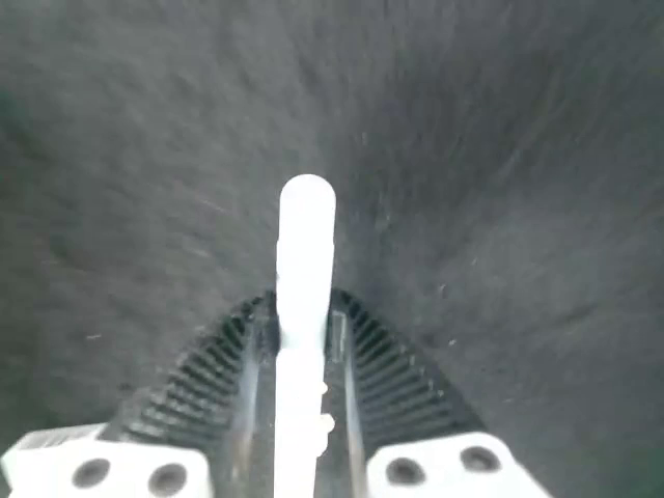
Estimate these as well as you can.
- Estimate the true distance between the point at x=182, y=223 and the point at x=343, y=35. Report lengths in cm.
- ~8.4cm
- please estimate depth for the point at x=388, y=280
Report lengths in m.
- ~0.171m
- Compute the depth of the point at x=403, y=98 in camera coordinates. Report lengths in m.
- ~0.148m
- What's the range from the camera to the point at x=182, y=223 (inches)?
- ~6.6in
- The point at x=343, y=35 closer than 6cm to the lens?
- No
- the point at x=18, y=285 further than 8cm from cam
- Yes
